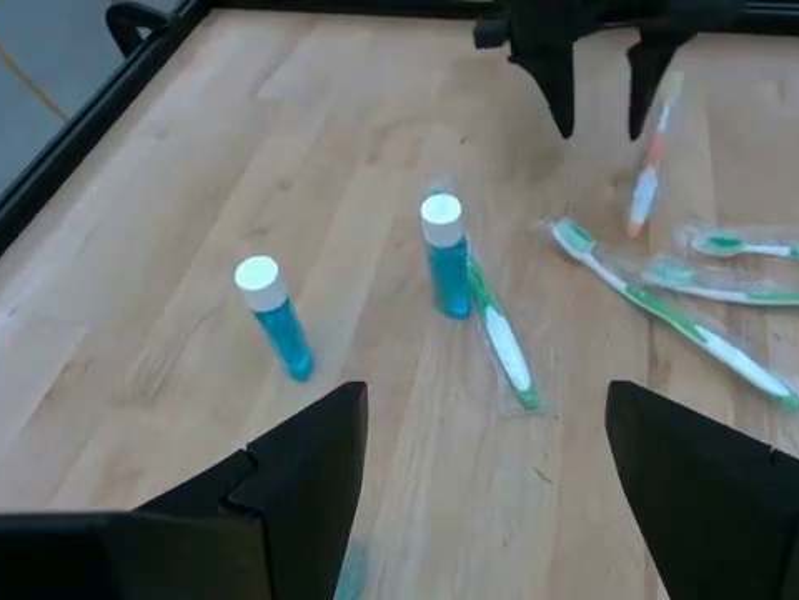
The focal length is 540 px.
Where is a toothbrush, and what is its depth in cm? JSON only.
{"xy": [573, 239], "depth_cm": 38.4}
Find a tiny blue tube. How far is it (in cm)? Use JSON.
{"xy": [258, 277], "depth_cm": 27.3}
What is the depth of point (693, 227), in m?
0.386
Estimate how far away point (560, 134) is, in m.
0.452
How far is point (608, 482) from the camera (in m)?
0.292
